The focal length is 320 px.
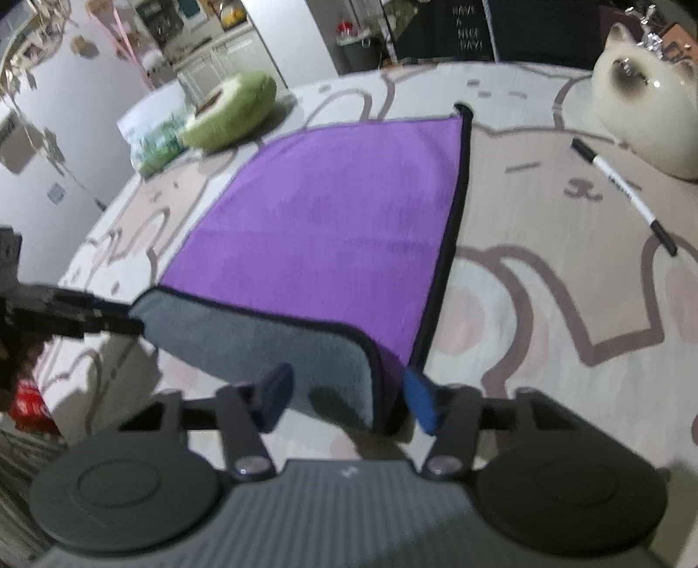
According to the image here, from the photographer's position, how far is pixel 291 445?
17.9cm

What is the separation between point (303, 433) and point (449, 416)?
0.128m

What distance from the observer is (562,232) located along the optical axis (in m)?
0.191

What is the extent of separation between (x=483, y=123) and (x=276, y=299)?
27.2 cm

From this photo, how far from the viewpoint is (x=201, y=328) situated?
236 mm

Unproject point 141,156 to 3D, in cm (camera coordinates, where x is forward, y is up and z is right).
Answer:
(52.8, 29.2, -43.2)

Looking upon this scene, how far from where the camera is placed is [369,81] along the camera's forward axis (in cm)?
43.9

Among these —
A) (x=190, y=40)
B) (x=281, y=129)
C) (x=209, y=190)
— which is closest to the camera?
(x=209, y=190)

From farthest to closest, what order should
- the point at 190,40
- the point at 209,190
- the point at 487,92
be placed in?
the point at 190,40 → the point at 209,190 → the point at 487,92

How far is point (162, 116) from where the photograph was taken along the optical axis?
0.518m

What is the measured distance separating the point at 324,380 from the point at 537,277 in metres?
0.146

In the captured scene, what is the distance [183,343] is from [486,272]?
0.233 meters

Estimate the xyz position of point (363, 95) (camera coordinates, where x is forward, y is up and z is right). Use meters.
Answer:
(0.411, 0.297, 0.022)

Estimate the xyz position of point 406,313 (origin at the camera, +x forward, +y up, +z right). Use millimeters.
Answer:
(198, -10, 36)

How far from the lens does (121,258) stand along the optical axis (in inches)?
16.10

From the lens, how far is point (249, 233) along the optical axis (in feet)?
0.978

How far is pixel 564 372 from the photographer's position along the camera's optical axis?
0.480ft

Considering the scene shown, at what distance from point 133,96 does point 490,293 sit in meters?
1.259

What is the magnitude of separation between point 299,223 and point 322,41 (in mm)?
2013

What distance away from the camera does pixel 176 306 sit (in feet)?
0.873

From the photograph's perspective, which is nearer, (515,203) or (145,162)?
(515,203)

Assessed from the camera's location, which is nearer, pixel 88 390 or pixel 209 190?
pixel 88 390

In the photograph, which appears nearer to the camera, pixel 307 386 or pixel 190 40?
pixel 307 386
